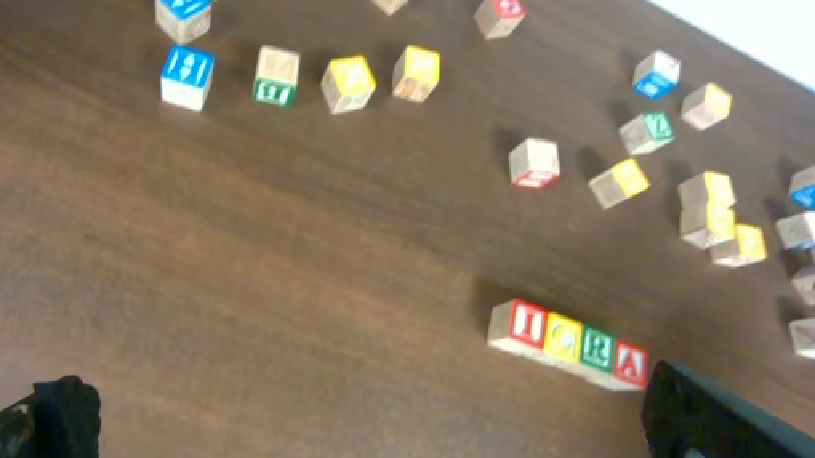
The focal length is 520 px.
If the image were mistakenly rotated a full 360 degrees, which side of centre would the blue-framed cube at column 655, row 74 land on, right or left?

right

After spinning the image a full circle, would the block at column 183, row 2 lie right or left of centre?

left

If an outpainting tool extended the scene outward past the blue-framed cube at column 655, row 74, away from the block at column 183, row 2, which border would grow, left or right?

right

